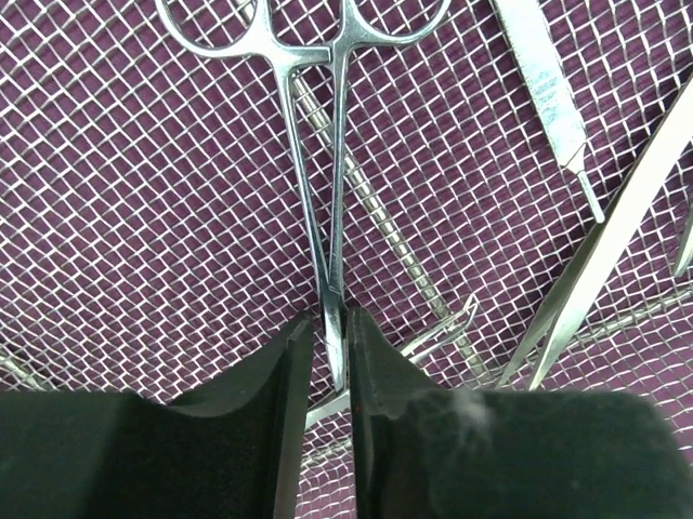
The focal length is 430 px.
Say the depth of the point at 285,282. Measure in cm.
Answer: Approx. 14.4 cm.
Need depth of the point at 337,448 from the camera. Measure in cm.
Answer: Approx. 18.5 cm.
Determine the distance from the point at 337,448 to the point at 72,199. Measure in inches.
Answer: Approx. 5.5 in.
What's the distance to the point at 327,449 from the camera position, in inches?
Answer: Approx. 7.3 in.
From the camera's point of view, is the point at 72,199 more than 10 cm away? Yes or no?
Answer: Yes.
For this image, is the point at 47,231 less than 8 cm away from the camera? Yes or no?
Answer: No.
